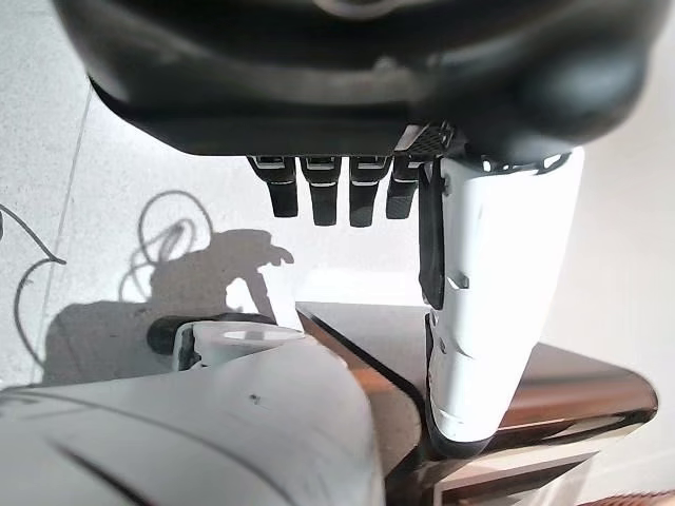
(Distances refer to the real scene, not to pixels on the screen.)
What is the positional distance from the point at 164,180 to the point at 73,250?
0.15 metres

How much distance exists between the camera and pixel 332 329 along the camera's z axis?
37.9 cm

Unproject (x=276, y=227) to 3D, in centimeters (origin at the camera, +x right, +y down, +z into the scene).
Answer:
(-11.9, -3.4, 56.2)

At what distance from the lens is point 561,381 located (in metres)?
0.27

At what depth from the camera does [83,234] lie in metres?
0.46

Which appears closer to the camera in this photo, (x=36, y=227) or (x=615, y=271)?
(x=36, y=227)

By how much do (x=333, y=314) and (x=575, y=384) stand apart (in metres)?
0.28

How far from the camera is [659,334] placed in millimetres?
895

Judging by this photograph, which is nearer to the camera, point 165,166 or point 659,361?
point 165,166

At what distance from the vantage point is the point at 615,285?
85.8 centimetres

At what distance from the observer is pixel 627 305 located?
864mm

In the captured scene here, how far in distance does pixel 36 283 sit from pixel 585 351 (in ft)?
3.41

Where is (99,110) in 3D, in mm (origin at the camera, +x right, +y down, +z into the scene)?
(-361, -199, 491)

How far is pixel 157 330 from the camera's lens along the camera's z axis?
0.47 metres

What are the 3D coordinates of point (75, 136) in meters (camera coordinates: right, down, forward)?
(-0.384, -0.156, 0.475)

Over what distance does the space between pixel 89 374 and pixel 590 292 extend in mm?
1001

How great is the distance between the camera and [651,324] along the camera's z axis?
0.89 meters

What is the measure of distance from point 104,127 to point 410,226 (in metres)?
0.52

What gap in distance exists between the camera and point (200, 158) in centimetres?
53.0

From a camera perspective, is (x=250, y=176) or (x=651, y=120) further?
(x=651, y=120)

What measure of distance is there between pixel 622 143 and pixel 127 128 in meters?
1.17
